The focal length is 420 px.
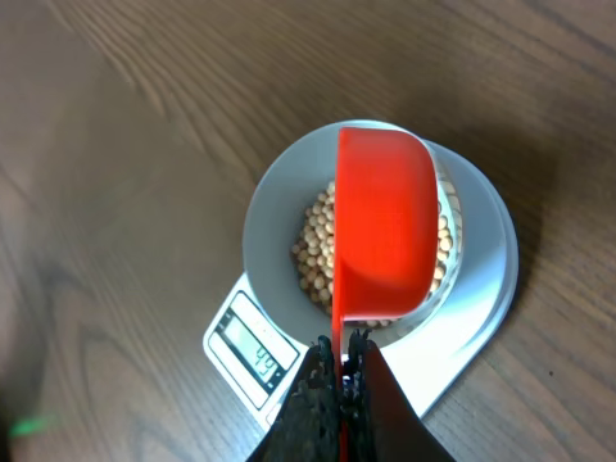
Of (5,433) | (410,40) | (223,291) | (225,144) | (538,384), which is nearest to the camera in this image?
(538,384)

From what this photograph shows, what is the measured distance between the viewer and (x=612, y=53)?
0.774 ft

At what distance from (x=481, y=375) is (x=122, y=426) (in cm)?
30.6

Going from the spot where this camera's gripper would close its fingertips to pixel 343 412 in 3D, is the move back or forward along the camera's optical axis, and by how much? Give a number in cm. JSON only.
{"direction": "back", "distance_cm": 2.5}

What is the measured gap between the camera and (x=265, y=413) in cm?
28.8

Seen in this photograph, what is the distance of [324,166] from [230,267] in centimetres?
13.9

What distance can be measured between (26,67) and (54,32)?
0.062m

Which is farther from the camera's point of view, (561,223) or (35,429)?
(35,429)

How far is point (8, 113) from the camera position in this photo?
21.99 inches

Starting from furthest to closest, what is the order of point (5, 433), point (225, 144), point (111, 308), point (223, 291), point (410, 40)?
point (5, 433) > point (111, 308) > point (225, 144) > point (223, 291) > point (410, 40)

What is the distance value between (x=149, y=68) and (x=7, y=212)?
0.259 meters

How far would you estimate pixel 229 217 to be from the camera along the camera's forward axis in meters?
0.353

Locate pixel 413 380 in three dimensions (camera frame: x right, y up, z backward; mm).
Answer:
(61, -86, -236)

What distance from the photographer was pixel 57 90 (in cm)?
51.4

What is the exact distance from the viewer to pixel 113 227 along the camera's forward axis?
42.1cm

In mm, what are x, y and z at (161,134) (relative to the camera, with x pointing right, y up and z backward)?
(-142, 94, -412)

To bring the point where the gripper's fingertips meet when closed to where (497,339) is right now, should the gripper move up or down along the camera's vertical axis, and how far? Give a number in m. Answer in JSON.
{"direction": "down", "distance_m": 0.030}

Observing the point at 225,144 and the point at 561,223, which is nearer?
the point at 561,223

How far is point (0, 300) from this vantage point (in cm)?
49.2

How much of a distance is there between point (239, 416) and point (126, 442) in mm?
123

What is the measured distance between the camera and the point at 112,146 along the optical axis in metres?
0.444

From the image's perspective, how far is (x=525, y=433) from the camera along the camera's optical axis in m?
0.225

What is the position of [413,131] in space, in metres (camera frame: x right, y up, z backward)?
(0.075, 0.070, -0.288)

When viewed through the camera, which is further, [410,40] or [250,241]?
[410,40]

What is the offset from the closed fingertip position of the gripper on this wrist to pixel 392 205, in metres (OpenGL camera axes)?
(0.015, 0.040, -0.005)

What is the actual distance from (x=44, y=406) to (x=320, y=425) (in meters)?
0.467

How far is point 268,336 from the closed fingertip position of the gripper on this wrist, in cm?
20.2
